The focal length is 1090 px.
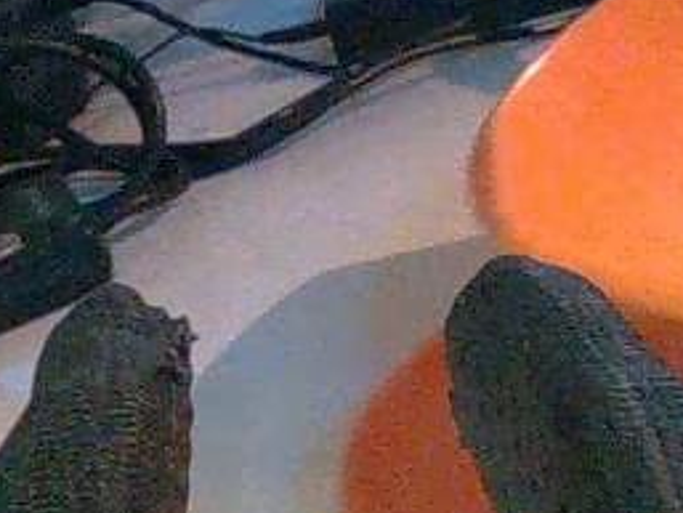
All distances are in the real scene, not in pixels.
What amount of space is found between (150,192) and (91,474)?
34.4cm

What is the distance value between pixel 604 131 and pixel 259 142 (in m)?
0.216

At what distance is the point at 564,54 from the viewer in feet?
0.815

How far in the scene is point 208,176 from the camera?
1.399 ft

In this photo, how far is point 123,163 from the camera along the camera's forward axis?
1.418 ft

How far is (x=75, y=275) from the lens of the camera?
0.354 metres

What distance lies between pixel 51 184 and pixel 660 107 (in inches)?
8.62

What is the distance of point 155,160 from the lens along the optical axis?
41.3cm

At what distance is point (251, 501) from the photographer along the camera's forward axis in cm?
23.3

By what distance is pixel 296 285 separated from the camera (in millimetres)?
323

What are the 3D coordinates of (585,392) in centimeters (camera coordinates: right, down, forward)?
(1.7, 1.0, 7.8)

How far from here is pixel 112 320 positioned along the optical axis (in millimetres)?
90

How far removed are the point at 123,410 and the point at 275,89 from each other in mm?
443

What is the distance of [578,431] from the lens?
7.6 centimetres

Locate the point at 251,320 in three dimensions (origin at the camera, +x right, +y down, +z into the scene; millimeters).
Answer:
(-27, 19, 311)

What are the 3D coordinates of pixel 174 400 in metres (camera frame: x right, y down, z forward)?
(-0.014, 0.012, 0.088)

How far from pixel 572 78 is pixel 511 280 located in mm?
158
